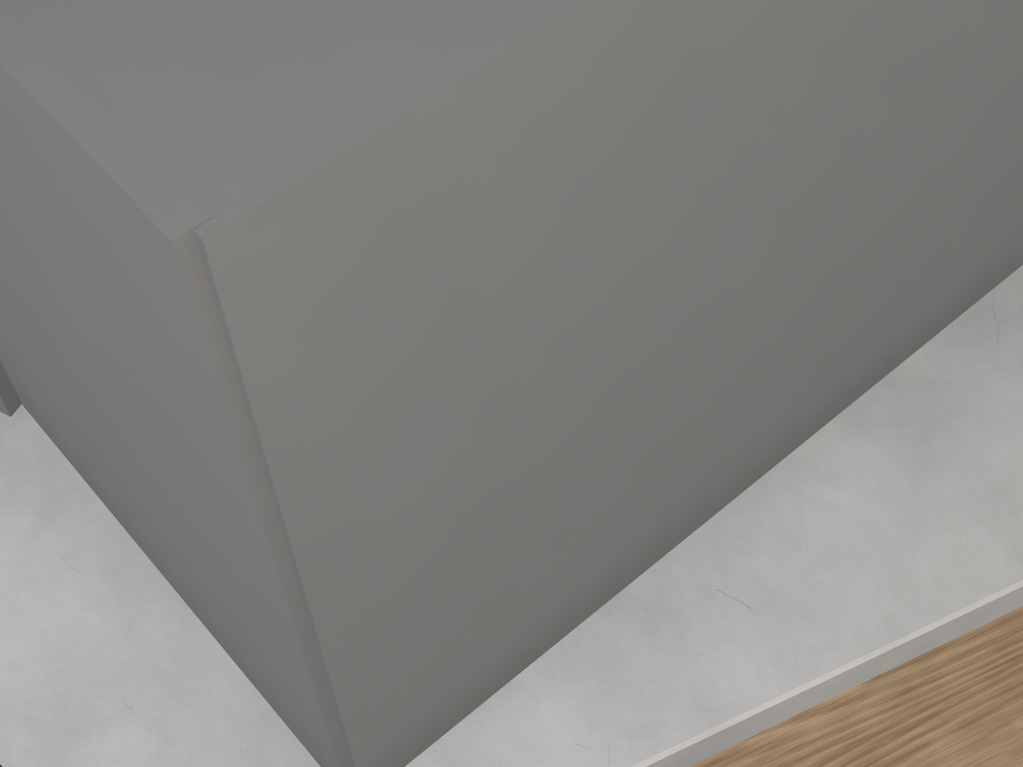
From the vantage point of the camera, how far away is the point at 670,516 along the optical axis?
2.151 ft

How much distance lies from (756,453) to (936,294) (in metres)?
0.117

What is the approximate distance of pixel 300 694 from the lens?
56.2cm

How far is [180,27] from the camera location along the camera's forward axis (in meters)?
0.373

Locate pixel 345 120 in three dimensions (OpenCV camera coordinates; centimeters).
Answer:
(-3.8, -6.1, 35.4)

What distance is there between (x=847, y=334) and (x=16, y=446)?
38.6cm

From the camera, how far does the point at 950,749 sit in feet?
4.420

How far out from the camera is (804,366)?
64.9cm

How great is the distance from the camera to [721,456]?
651 millimetres

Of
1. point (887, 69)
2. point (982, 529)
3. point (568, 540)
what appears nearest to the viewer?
point (887, 69)

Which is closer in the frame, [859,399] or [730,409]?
[730,409]

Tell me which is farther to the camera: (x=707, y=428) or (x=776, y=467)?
(x=776, y=467)

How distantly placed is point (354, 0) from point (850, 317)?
0.333 metres

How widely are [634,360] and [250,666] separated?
0.712ft

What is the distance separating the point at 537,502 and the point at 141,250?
0.225 metres

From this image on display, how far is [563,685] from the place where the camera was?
0.649 m

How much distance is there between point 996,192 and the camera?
0.673 m

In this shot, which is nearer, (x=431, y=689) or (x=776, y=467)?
(x=431, y=689)

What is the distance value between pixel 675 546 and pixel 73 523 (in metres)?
0.273

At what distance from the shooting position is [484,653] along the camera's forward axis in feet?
1.998

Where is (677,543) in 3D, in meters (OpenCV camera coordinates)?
(0.074, 0.071, 0.685)

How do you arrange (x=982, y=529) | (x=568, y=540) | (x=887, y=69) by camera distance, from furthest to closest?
(x=982, y=529)
(x=568, y=540)
(x=887, y=69)

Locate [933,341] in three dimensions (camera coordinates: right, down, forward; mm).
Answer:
(205, -21, 747)
